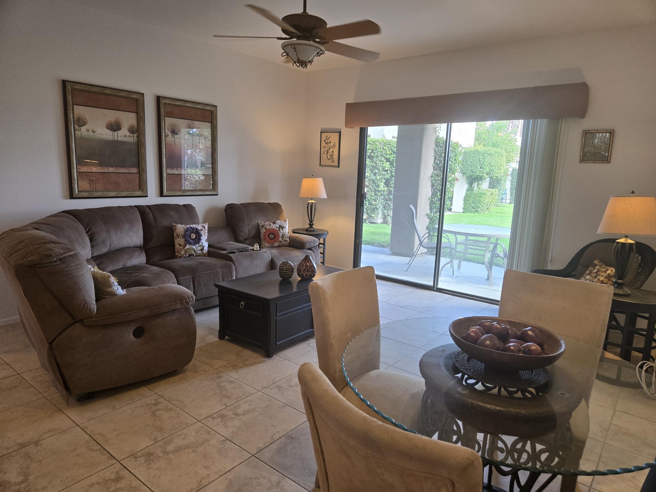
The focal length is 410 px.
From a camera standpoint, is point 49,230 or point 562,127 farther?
point 562,127

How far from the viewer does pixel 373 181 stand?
5.68 m

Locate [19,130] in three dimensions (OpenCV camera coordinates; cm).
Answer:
(-261, -98, 350)

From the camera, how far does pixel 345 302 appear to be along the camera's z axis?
6.61 ft

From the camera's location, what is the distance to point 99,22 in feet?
12.7

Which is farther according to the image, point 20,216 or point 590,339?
point 20,216

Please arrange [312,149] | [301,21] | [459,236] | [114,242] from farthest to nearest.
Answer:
[312,149] → [459,236] → [114,242] → [301,21]

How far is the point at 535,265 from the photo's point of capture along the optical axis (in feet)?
14.2

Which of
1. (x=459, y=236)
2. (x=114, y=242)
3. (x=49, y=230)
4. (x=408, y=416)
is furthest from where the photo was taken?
(x=459, y=236)

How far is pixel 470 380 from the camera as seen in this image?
1.48m

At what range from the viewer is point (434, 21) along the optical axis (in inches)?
148

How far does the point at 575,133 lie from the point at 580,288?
2.62 meters

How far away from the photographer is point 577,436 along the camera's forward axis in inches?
49.5

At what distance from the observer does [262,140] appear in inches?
223

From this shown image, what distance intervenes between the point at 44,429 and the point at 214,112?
378cm

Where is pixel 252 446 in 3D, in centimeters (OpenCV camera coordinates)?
(-39, 104, 215)

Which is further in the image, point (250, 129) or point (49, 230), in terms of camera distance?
point (250, 129)

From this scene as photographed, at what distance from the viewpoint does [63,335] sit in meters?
2.31

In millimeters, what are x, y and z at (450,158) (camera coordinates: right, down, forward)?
(1468, -1050, 4980)

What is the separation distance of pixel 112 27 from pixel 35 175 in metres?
1.59

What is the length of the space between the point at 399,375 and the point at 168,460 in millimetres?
1221

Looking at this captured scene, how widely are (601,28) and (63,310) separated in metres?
4.82

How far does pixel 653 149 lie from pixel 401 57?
9.28ft
